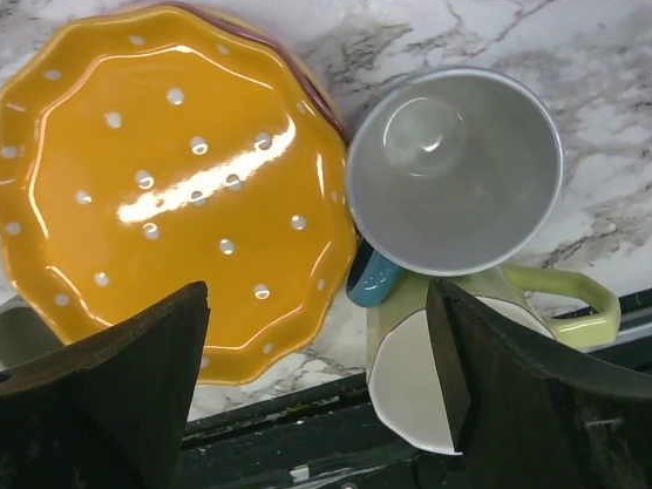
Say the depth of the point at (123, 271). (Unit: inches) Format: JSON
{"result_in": 10.3}
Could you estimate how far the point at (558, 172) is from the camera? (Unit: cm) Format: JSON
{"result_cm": 16.8}
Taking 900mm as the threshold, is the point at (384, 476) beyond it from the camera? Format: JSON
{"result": false}
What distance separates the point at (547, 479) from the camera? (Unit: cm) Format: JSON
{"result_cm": 7.0}
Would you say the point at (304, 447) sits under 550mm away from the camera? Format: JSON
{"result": true}
